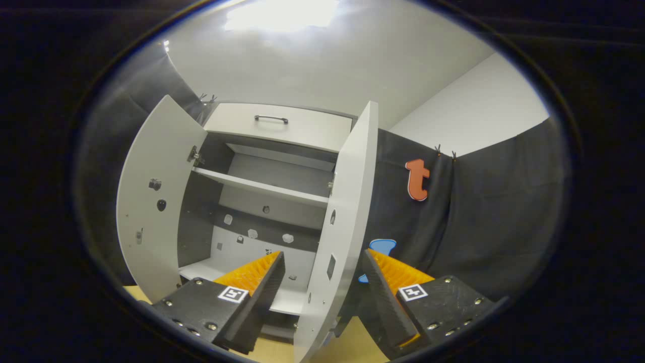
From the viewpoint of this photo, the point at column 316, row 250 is 2 feet away.
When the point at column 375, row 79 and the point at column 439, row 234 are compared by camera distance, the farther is the point at column 375, row 79.
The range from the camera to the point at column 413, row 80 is 4 feet.
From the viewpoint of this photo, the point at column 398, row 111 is 6 feet away.
